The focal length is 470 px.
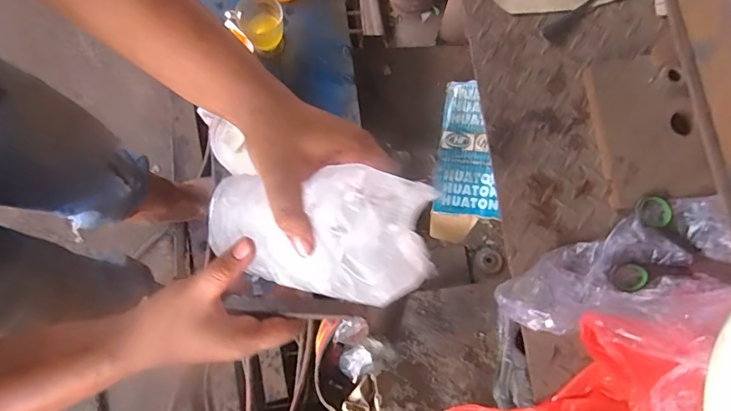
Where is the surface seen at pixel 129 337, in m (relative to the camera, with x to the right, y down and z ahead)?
(-0.183, 0.102, 0.363)

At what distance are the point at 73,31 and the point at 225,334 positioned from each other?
1.330m

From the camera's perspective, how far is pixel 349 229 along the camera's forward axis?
0.997ft

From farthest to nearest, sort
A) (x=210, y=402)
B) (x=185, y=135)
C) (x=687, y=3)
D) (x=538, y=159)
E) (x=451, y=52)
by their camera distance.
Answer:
(x=185, y=135) > (x=210, y=402) > (x=451, y=52) > (x=538, y=159) > (x=687, y=3)

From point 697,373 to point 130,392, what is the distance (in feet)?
3.980

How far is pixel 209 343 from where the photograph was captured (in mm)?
379

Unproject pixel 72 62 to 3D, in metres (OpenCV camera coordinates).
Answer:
(-0.833, -0.407, 1.321)

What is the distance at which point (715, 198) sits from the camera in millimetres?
448

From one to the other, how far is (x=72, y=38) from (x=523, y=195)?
138.1 centimetres

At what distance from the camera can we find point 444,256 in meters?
1.346

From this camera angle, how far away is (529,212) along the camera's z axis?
0.496 meters

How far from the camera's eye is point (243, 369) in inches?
47.67

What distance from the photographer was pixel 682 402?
369 millimetres

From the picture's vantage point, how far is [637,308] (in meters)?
0.414

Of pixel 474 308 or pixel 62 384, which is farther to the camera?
pixel 474 308

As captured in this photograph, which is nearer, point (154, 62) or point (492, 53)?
point (154, 62)

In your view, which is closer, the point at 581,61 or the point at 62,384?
the point at 62,384

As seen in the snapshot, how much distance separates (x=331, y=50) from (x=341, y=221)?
666 millimetres

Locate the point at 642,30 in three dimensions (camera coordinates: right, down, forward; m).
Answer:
(0.298, -0.188, 0.503)

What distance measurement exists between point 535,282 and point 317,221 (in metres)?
0.237

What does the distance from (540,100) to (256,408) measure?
1066 mm

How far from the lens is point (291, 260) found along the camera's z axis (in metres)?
0.339

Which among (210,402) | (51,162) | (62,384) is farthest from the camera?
(210,402)
